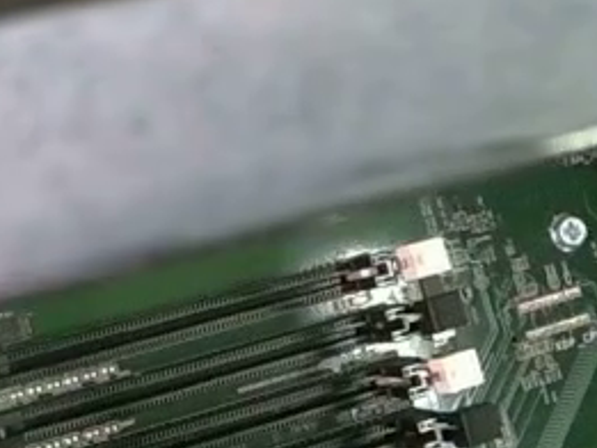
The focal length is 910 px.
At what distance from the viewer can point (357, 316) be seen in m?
0.18

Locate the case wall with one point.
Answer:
[147,101]

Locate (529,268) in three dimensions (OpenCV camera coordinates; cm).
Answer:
(4.7, 0.9, 19.3)

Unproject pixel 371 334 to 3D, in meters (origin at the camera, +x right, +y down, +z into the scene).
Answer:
(0.013, 0.021, 0.177)

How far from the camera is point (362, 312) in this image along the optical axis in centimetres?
17.7

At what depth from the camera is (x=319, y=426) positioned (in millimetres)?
174

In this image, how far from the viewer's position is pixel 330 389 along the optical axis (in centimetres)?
17.5

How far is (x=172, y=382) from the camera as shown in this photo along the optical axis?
167 millimetres

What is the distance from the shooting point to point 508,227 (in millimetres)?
193

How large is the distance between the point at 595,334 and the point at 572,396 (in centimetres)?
1.4

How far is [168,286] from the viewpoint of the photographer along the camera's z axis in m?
0.17

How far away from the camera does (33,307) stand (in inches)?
6.42
